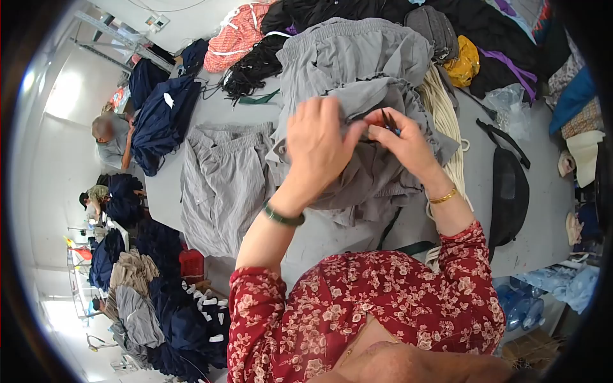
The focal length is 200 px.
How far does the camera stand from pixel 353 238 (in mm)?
506

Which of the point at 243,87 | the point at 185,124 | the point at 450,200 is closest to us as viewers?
the point at 450,200

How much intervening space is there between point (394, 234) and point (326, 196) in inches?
9.42

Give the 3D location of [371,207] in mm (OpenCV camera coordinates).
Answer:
(144, 51, 450)

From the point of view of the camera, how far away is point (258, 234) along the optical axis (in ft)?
0.937

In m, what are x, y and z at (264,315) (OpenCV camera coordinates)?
(-0.063, 0.175, 0.216)

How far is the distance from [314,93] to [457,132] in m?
0.404

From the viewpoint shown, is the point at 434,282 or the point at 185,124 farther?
the point at 185,124

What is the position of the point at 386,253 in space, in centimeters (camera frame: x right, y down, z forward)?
(14.6, 13.2, 34.7)

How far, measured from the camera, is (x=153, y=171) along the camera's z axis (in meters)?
0.836

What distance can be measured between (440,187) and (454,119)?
0.322 meters

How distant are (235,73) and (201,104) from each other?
284 mm

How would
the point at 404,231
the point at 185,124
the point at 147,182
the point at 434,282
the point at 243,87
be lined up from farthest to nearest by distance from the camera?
1. the point at 147,182
2. the point at 185,124
3. the point at 243,87
4. the point at 404,231
5. the point at 434,282

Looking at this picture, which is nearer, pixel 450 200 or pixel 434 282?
pixel 434 282

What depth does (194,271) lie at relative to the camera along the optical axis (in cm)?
141.9

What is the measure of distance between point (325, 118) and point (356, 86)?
0.328 ft

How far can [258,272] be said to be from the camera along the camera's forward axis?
0.274 m

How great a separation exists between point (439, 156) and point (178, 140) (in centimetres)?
104.0

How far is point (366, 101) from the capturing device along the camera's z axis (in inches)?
10.27

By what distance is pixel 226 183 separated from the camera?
616 mm

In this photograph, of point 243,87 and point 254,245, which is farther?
point 243,87

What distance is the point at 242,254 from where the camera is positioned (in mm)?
299

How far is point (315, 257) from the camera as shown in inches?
20.91
